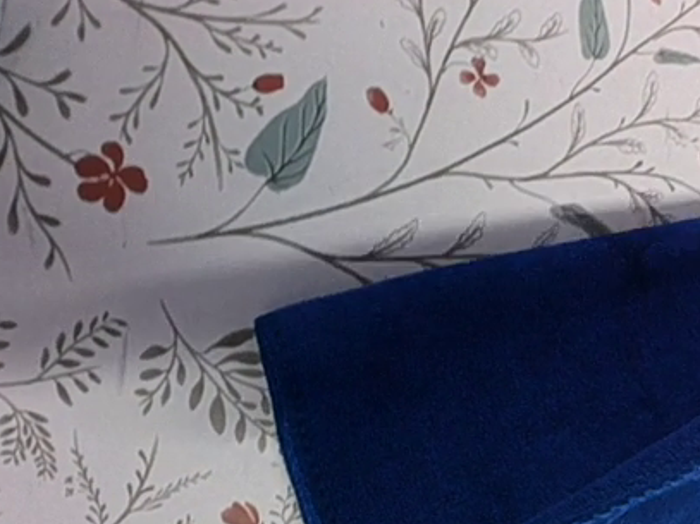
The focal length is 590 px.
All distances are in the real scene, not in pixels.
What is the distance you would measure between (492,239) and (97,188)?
11.4 cm

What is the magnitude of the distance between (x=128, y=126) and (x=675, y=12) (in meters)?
0.193

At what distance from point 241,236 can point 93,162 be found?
0.045 meters

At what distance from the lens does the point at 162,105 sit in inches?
5.79

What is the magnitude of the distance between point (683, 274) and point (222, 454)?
0.168m

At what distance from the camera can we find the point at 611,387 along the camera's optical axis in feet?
0.552

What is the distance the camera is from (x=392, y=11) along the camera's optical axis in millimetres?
159

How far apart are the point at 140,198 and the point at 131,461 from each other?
2.88 inches

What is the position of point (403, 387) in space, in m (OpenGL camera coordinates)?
(0.015, -0.036, -0.163)

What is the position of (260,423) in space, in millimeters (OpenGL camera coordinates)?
(-26, -46, -161)

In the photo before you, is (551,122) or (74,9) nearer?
(74,9)

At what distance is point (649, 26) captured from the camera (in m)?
0.181

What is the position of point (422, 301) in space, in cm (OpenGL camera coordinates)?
(2.1, -1.1, -16.7)

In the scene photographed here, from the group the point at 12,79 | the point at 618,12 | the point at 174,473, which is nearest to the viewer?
the point at 12,79

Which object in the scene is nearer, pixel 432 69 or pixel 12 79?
pixel 12 79

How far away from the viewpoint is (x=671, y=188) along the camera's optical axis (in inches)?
7.45

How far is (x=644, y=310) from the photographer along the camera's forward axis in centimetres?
18.1

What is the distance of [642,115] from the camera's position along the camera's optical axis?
0.602 feet

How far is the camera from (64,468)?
5.82 inches

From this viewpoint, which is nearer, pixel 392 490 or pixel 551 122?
pixel 392 490

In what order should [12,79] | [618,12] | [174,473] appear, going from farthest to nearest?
1. [618,12]
2. [174,473]
3. [12,79]

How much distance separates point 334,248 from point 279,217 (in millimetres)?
18

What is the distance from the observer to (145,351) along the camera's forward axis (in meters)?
0.151
